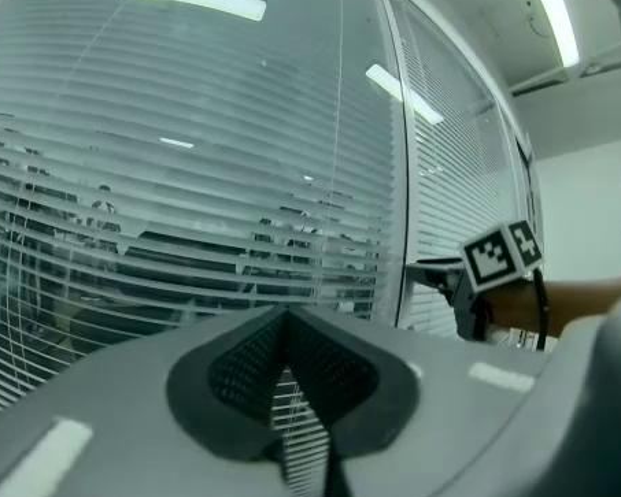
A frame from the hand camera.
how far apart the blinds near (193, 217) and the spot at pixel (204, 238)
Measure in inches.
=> approximately 1.2 inches
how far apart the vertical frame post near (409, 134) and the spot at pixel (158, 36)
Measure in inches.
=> approximately 20.1 inches
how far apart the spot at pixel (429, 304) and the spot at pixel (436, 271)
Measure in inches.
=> approximately 8.8 inches
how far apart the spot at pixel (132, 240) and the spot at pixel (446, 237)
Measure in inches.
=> approximately 24.4 inches
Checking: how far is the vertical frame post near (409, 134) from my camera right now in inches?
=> approximately 15.3 inches
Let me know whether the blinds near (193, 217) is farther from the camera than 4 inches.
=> yes
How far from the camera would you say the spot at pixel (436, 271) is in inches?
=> approximately 11.3 inches
